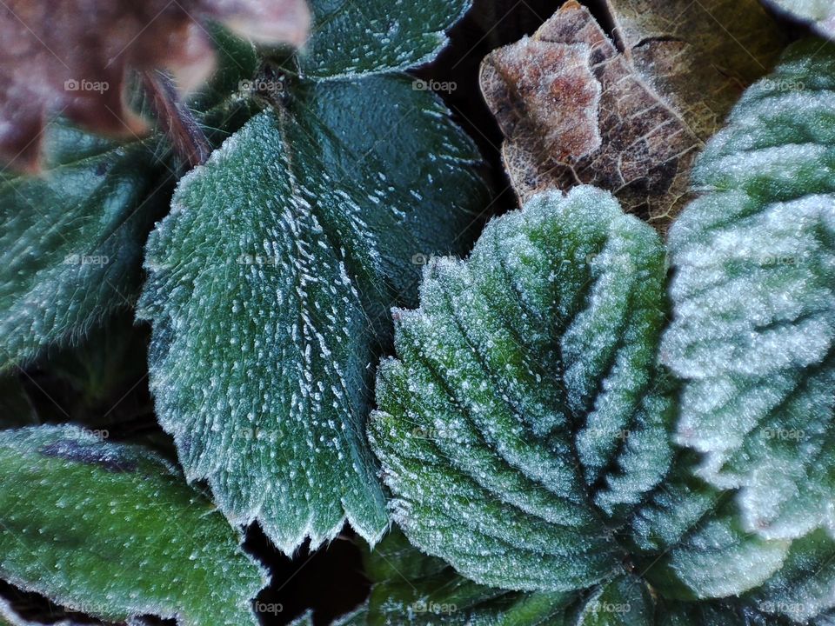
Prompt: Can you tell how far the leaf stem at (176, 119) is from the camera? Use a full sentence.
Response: Along the camera's viewing axis, the leaf stem at (176, 119) is 12.5 cm out.

